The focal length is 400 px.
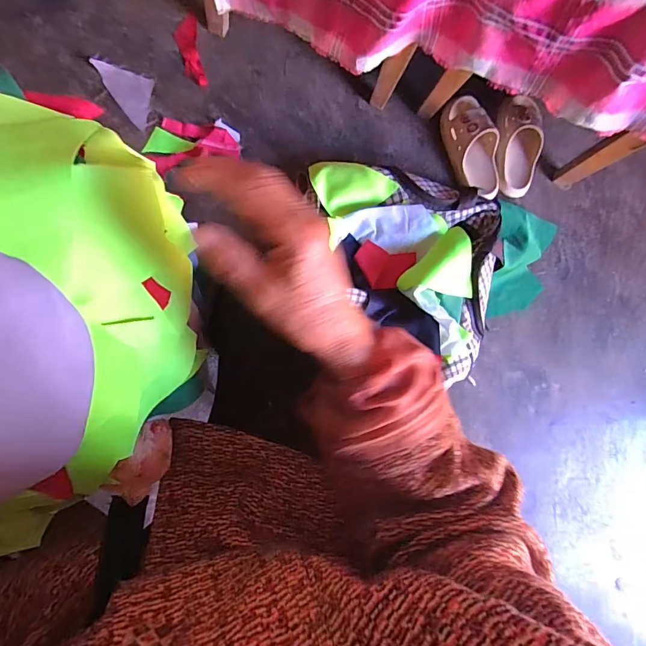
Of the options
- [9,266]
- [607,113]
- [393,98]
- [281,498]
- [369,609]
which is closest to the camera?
[369,609]

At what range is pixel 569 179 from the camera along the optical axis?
2.938 ft

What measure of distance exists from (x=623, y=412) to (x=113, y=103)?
1229 mm

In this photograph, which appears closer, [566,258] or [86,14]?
[86,14]

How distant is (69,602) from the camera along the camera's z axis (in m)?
0.313

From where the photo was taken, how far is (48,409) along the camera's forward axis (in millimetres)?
251

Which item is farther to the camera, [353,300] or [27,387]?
[353,300]

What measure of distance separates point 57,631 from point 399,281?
0.653 meters

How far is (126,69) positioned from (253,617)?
912 millimetres

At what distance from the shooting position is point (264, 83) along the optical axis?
0.816 m

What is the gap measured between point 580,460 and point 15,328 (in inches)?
40.32

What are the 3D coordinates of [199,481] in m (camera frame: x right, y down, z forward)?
(-0.109, 0.140, 0.357)

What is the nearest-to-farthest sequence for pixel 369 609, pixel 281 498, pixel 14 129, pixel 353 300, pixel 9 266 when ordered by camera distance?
pixel 369 609 → pixel 9 266 → pixel 14 129 → pixel 281 498 → pixel 353 300

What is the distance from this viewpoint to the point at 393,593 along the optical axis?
19.7cm

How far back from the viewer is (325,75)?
84.7 cm

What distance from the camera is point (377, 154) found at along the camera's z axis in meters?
0.855

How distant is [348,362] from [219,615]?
0.158 m

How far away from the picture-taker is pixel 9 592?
32.4 cm

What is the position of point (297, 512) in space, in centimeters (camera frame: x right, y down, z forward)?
(-2.2, 16.0, 34.1)

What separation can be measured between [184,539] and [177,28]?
35.24 inches

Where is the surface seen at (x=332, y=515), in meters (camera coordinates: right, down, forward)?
(0.008, 0.160, 0.336)

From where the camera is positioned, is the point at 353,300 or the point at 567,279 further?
the point at 567,279

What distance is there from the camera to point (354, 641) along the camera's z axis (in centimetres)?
19.3
